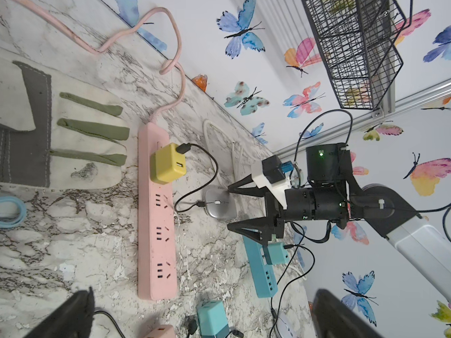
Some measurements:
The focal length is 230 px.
> Would lining up on the pink power strip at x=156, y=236 mean heading right?
no
> Could you tell me how far to the left or right the yellow charger is from the fingers? In mm, please. Tell me briefly.
Maybe 39 mm left.
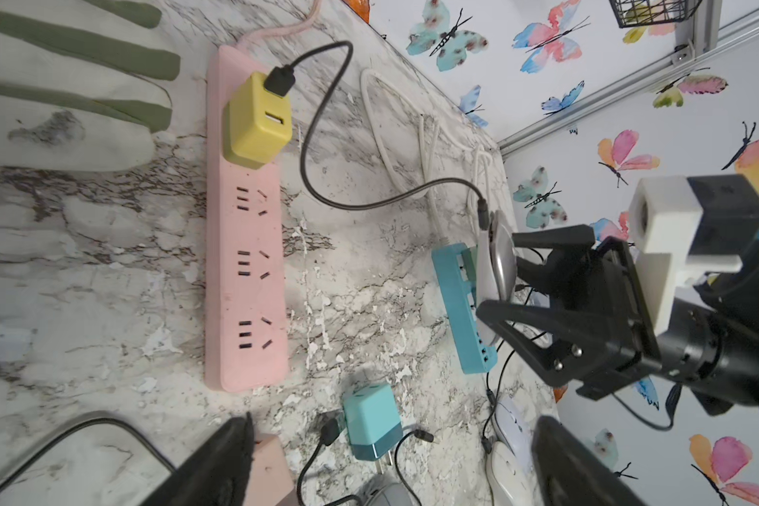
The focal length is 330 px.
> Would lining up on the small yellow charger block mean heading right?
no
> Could you tell me how far to the left or right the blue power strip at x=458, y=289 is from the fingers? In mm, please. Tell me briefly.
Maybe 93 mm right.
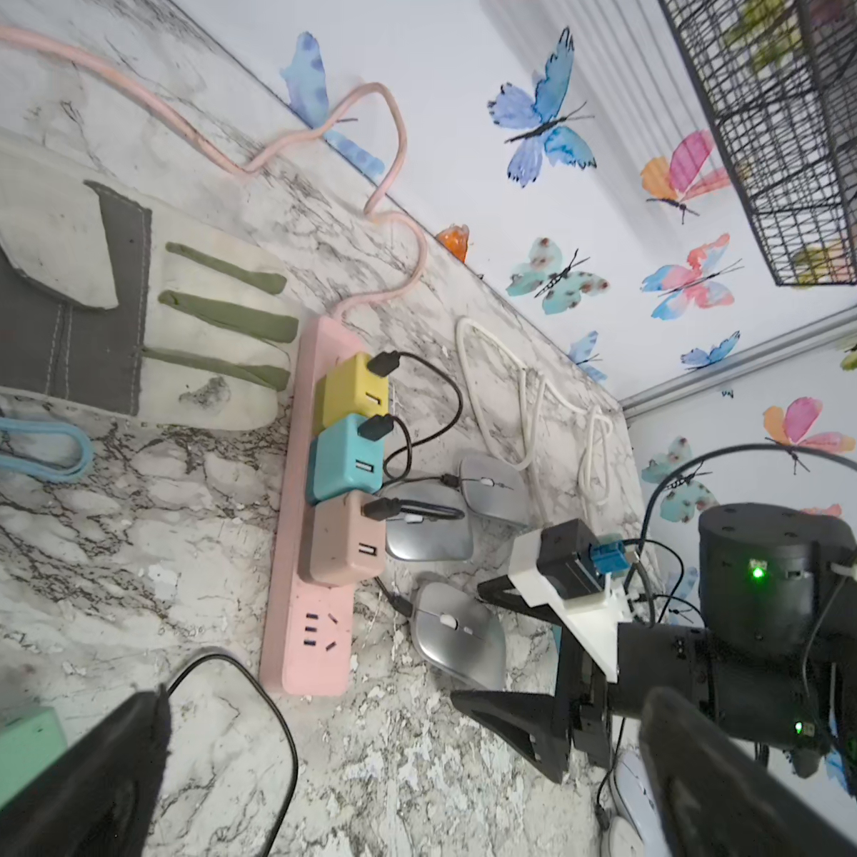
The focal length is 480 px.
> Would lining up on the pink power strip mean heading right?
no
> Could you tell me how far to the left or right the teal charger is from the fingers? In mm, please. Tell me briefly.
Maybe 25 mm left.
